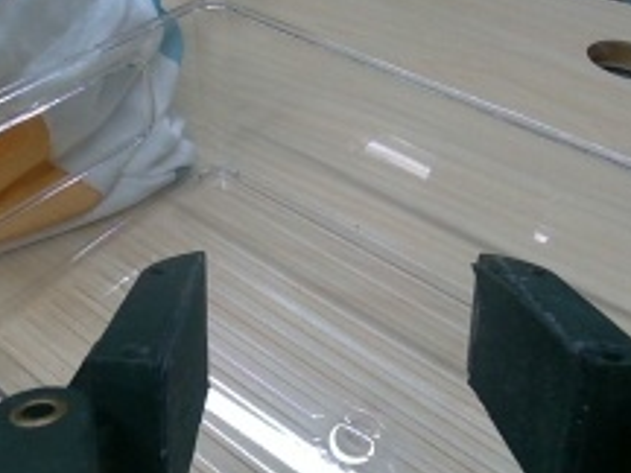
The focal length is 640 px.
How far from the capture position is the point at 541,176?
30.0 centimetres

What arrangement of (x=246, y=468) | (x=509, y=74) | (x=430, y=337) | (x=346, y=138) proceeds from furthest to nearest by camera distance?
(x=509, y=74) → (x=346, y=138) → (x=430, y=337) → (x=246, y=468)

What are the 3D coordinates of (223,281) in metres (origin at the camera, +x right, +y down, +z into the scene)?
(-0.035, 0.017, 0.239)

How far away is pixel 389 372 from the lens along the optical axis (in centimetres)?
21.5

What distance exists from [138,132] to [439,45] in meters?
0.209

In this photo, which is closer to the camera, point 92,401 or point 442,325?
point 92,401

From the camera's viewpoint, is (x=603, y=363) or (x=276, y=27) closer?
(x=603, y=363)

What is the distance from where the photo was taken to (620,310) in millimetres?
243

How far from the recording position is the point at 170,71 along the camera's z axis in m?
0.273

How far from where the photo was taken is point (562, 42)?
40.2 cm

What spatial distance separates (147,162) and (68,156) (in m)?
0.035

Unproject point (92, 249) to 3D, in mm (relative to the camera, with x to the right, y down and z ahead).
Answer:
(-88, 5, 246)

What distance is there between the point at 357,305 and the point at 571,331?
15.9 cm

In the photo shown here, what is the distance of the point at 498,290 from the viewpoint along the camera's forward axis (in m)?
0.094

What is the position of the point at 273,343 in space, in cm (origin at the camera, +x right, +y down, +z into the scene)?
(-1.5, 3.7, 22.0)

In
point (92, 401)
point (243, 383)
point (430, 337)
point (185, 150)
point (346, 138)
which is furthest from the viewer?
point (346, 138)

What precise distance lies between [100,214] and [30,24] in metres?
0.086

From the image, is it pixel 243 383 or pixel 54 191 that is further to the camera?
pixel 54 191

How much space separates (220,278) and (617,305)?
5.94 inches

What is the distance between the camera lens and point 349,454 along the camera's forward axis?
0.191 m

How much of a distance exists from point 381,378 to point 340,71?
202 millimetres

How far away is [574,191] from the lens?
0.295 m

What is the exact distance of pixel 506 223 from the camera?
0.901 ft
